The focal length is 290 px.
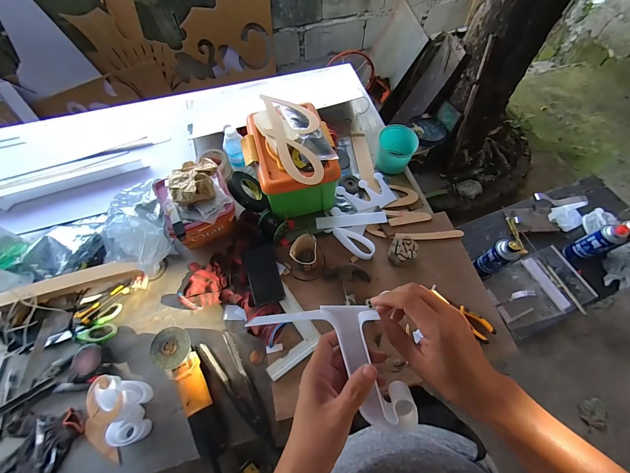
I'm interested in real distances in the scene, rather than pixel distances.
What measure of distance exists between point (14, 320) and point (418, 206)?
3.721ft

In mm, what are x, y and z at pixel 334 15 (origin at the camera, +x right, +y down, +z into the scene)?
(114, -1294, 1686)

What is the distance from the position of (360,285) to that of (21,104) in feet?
6.91

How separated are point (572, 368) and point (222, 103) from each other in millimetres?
2009

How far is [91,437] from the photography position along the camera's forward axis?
63.0cm

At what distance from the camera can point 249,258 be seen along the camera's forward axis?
2.586 feet

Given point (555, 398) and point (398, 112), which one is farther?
point (398, 112)

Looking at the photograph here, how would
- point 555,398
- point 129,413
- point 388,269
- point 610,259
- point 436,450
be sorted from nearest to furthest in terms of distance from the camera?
point 436,450 → point 129,413 → point 388,269 → point 610,259 → point 555,398

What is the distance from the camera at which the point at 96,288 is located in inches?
30.62

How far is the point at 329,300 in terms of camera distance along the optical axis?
762 millimetres

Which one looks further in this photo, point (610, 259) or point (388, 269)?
point (610, 259)

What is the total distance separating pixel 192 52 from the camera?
1.64 m

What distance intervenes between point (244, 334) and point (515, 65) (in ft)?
5.37

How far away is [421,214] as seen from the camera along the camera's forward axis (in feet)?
2.85

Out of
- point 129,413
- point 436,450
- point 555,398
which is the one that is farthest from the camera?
point 555,398

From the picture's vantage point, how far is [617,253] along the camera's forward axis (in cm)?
100.2

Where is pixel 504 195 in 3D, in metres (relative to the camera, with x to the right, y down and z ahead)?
(1.087, -0.234, 1.649)

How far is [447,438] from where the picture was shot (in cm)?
50.6

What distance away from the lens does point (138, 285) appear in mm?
788

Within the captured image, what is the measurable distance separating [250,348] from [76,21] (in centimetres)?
180.0

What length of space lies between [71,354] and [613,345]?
7.551 ft

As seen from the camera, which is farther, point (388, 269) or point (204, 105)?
point (204, 105)

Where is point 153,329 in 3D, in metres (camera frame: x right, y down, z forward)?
(-0.421, 0.242, 0.750)
